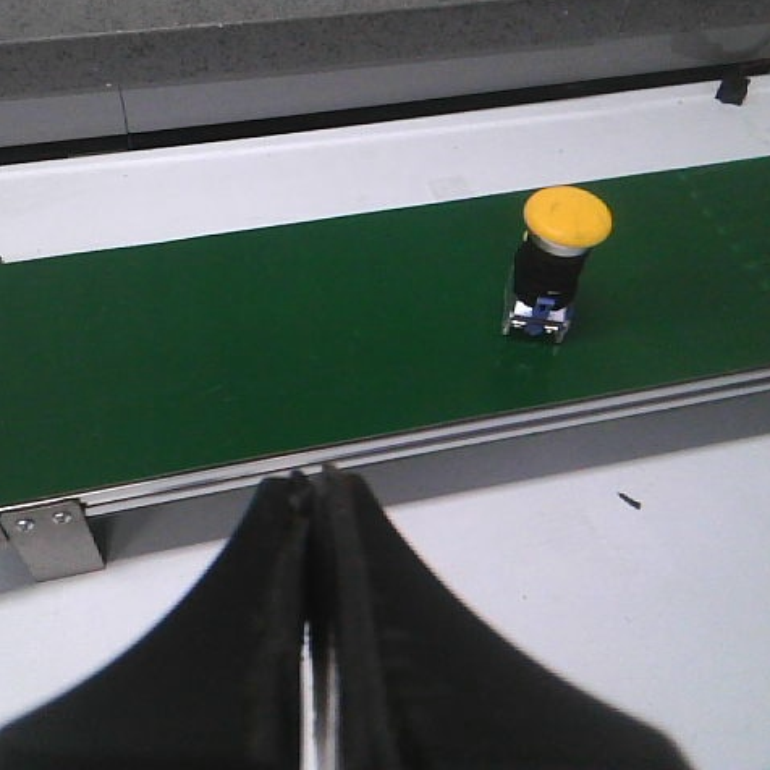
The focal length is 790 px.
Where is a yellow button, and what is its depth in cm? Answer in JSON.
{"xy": [565, 215], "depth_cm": 34.7}
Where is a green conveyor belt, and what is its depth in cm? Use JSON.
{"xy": [12, 382], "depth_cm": 37.7}
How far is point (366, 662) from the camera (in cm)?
7.0
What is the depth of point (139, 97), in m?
0.57
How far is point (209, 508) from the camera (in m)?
0.41
